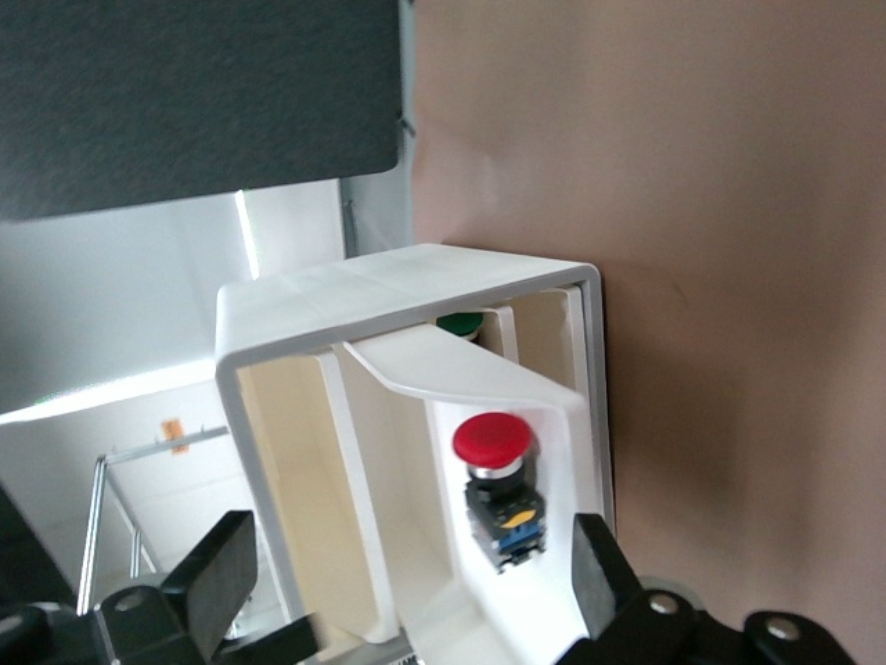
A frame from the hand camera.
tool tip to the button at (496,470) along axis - 9 cm
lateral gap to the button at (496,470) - 3 cm to the right
